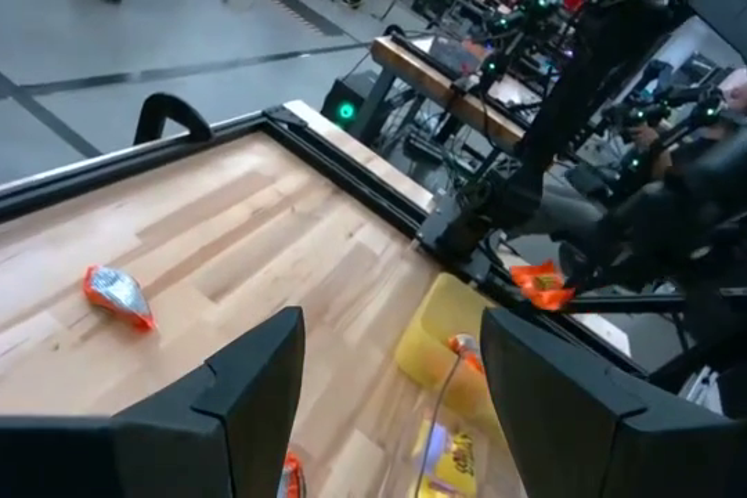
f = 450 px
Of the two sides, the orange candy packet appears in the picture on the left.
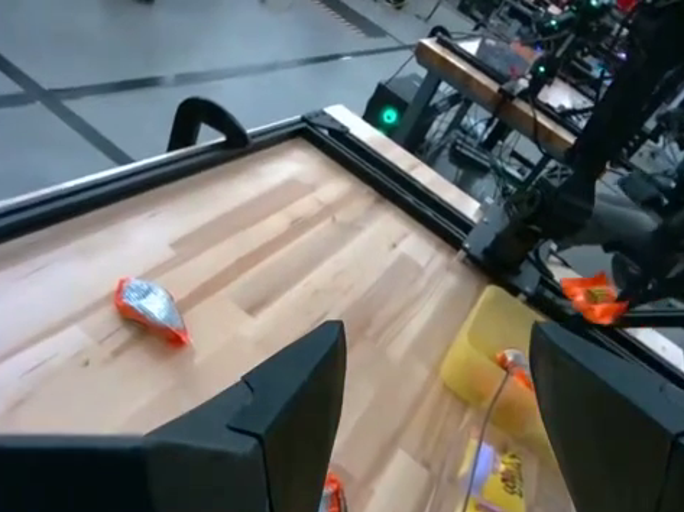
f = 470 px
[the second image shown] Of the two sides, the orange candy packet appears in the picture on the left.
